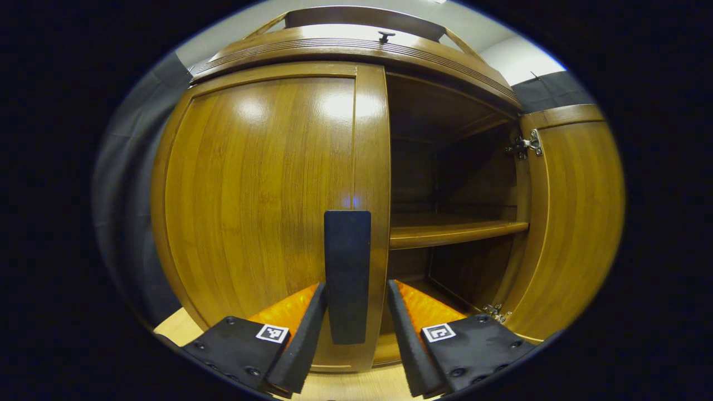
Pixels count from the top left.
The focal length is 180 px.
Let me know how far beyond the surface at (x=375, y=262) the surface at (x=476, y=309) sits along the viewing direction.
12.2 centimeters.
Find the difference in distance from the camera, the surface at (x=264, y=258) versus the surface at (x=361, y=245).
2.6 centimeters.
Which of the two, the surface at (x=494, y=263) or the surface at (x=371, y=173), is further from the camera?
The surface at (x=494, y=263).
Estimate how far the surface at (x=264, y=258) lies from the surface at (x=476, y=309) in the physical scene.
45.5 centimeters.
What's the depth of the surface at (x=274, y=171) in this frame?
14.2 centimeters.
